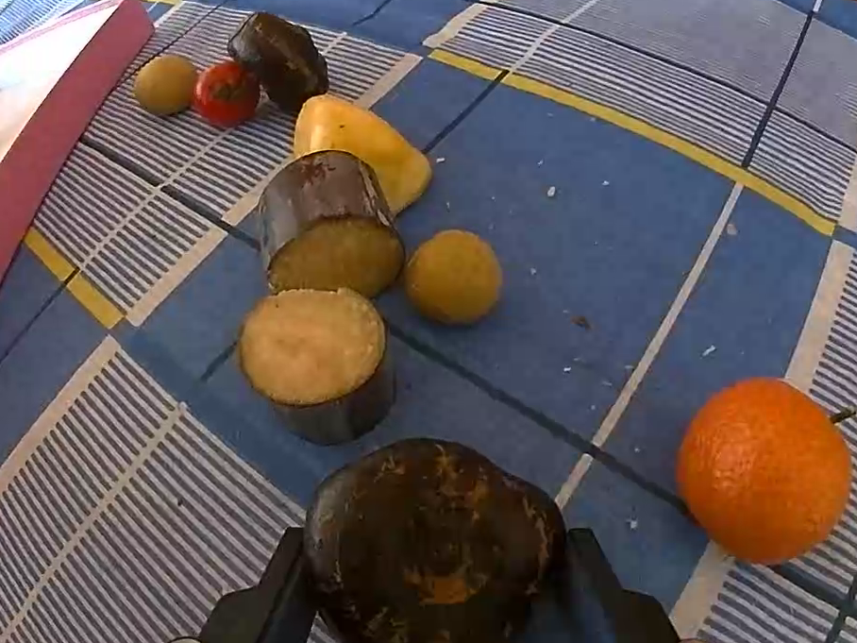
Asked which side of the dark brown round fruit located at <436, 559> the red tomato located at <226, 93> is on, which answer would be the truth, right or left?
A. left B. right

A.

If the red tomato located at <226, 93> were slid straight toward the dark brown round fruit located at <436, 559>, would it move left or right across the image?
A. left B. right

B.

Using a depth slice that isolates whichever of the dark brown round fruit located at <436, 559> and the red tomato located at <226, 93> is nearer, would the slice contain the red tomato located at <226, 93>?
A. yes B. no

B.

